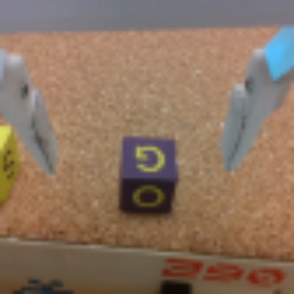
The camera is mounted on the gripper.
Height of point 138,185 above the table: 2.8 centimetres
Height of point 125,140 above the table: 3.5 centimetres
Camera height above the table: 20.9 centimetres
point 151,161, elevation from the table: 3.5 centimetres
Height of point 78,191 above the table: 0.0 centimetres
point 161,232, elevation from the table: 0.0 centimetres
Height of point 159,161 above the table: 3.5 centimetres
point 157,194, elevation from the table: 2.0 centimetres
